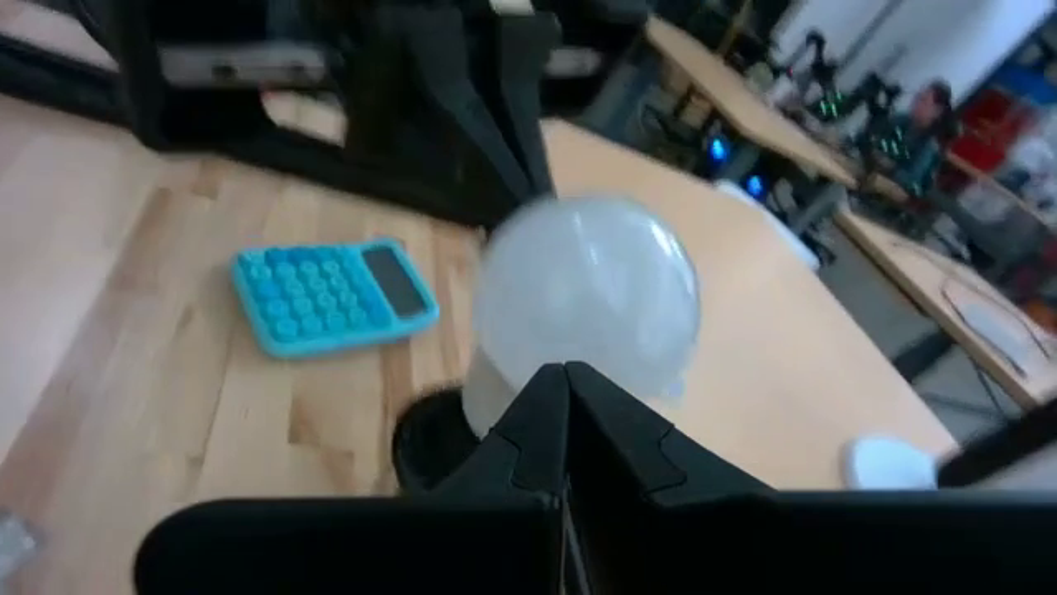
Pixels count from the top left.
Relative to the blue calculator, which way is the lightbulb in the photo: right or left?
right
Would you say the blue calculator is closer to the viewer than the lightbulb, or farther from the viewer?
farther
